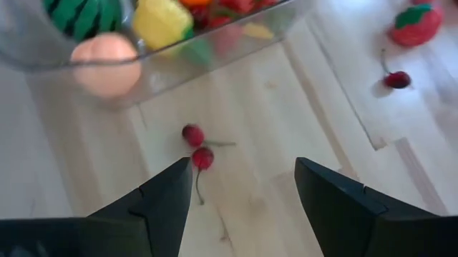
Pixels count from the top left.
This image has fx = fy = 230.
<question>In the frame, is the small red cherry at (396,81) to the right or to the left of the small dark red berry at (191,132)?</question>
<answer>Right.</answer>
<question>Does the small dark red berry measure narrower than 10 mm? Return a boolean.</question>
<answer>False</answer>
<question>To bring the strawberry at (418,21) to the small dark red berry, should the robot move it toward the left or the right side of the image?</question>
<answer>Left.</answer>
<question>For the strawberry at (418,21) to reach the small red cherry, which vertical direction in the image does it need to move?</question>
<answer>Down.</answer>
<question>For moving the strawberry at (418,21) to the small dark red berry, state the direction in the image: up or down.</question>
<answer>Down.</answer>
